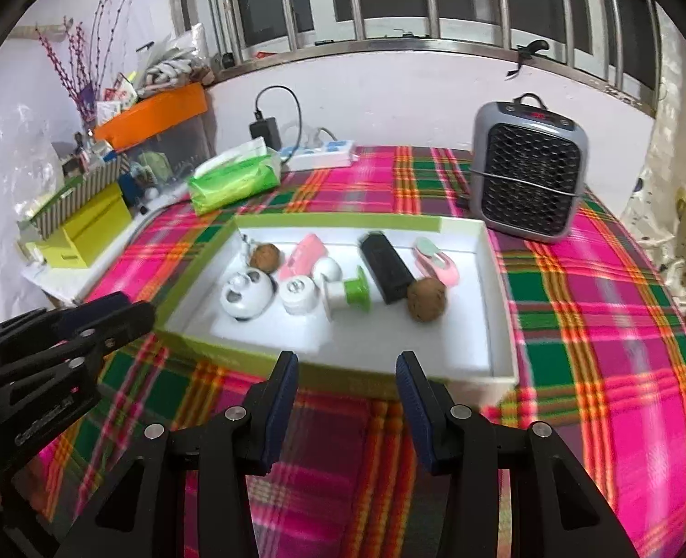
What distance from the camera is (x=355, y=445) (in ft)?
0.448

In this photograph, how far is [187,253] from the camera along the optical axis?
0.987 ft

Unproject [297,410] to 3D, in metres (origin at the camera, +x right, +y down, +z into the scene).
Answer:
(-0.028, 0.080, 0.156)

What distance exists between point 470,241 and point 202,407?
0.818ft

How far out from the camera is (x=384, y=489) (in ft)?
0.380

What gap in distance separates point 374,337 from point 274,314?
0.080m

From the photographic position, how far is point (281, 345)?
0.627 feet

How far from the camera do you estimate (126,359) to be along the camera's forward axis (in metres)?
0.194

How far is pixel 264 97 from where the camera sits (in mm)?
503

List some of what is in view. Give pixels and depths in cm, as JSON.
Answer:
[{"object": "grey heater", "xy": [527, 166], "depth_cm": 19.7}, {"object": "black block", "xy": [388, 267], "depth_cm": 20.7}, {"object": "tray", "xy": [500, 301], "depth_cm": 15.6}, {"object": "green tissue pack", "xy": [235, 180], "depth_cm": 36.8}, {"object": "green-and-white spool", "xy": [349, 295], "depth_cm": 18.8}]

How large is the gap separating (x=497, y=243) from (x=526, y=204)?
0.050 meters

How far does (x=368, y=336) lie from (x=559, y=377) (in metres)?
0.141

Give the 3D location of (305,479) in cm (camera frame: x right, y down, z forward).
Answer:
(-2.1, 10.8, 12.4)

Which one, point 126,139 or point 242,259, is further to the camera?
point 126,139

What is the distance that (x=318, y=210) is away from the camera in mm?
317

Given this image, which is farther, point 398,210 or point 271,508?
point 398,210

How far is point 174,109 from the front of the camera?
41.3cm

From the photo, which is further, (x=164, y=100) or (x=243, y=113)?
(x=243, y=113)
